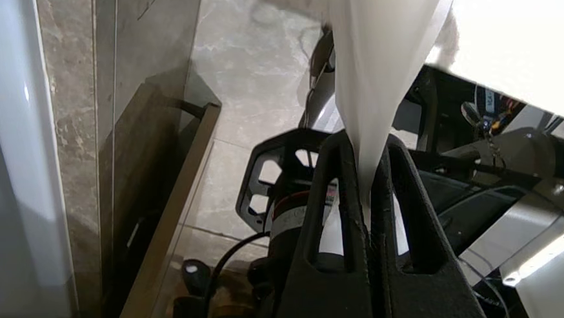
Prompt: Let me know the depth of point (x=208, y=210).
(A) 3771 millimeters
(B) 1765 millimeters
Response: B

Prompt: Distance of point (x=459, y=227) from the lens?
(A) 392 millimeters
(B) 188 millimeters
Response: A

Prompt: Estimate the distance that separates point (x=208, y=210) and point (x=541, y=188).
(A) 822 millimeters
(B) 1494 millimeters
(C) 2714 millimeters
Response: B

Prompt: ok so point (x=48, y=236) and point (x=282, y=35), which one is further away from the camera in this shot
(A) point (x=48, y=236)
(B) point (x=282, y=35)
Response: B

